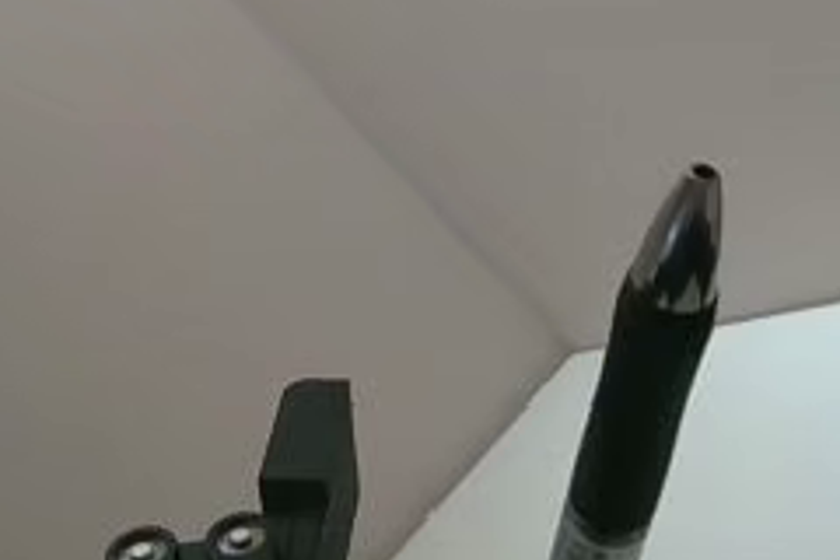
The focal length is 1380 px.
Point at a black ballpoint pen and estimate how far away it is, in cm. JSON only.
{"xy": [666, 302], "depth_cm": 15.2}
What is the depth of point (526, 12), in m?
0.724
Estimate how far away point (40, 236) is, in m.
0.845
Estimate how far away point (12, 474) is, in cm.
80.6
